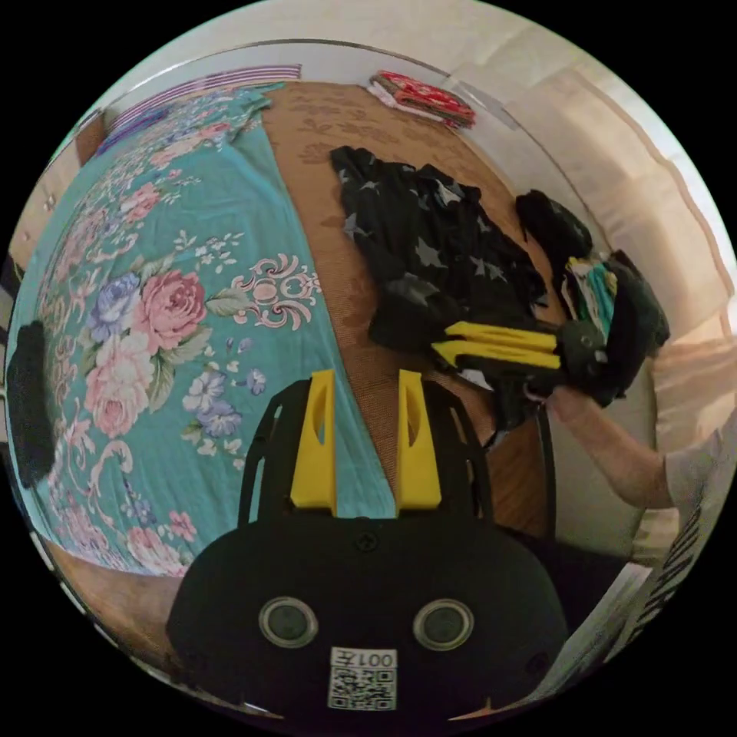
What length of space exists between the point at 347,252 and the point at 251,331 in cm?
20.5

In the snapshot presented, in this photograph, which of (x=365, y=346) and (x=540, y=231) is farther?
(x=540, y=231)

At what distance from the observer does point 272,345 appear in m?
0.264

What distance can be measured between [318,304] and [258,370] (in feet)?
0.414

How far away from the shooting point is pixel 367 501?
252 millimetres

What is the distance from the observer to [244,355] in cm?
25.0

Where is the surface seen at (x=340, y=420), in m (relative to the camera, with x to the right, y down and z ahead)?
(-0.039, 0.056, 0.268)

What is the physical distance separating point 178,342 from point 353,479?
0.298 meters

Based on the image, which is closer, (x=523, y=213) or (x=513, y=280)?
(x=513, y=280)

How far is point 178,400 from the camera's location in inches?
8.26

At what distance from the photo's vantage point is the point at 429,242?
39.6 cm

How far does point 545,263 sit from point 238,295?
959mm

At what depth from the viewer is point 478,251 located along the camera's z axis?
1.444 ft

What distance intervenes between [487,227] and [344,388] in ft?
1.961

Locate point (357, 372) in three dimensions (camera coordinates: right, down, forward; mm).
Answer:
(-19, -5, 293)

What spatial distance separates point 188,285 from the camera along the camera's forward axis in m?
0.237

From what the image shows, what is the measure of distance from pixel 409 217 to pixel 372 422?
42.2 centimetres

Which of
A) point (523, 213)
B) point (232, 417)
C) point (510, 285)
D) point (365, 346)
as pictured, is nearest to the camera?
point (232, 417)

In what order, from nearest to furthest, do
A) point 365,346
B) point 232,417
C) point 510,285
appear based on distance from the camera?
1. point 232,417
2. point 365,346
3. point 510,285

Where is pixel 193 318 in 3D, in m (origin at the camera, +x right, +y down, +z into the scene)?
(-0.248, -0.080, 0.234)

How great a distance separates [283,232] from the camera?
300 mm

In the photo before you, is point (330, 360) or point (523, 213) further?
point (523, 213)

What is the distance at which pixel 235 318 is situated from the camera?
0.255 meters
